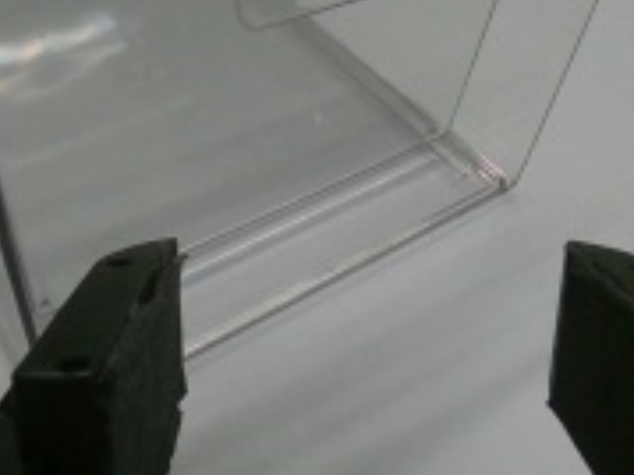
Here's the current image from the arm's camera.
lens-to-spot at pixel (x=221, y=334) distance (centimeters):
19.7
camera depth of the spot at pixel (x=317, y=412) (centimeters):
18.6
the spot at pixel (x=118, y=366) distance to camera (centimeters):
7.3
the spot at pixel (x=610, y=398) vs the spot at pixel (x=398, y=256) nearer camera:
spot at pixel (x=610, y=398)
